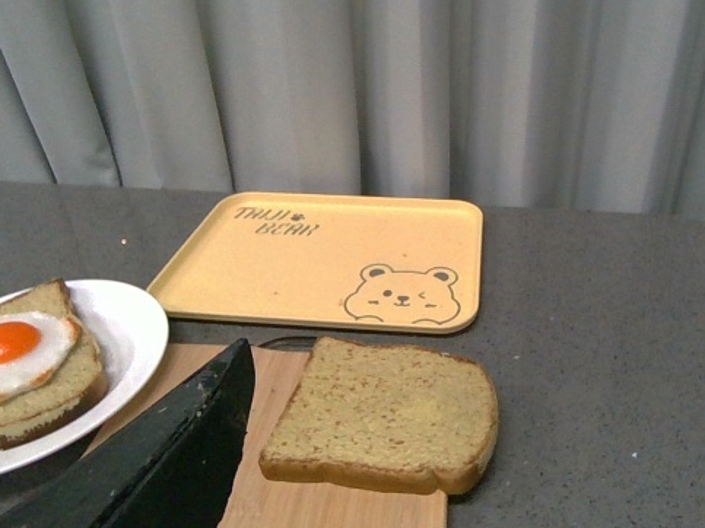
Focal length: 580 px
Along the line the hand is pointing, how far ahead of the fingertips does the wooden cutting board at (332,525) lie?
[A] 7 centimeters
[B] 13 centimeters

B

gripper has to go right for the wooden cutting board at (332,525)?
[A] No
[B] Yes

A

Do the fingers need to come up or go down in the wrist cam's view to aim at the wooden cutting board at (332,525)?
[A] up
[B] down

B

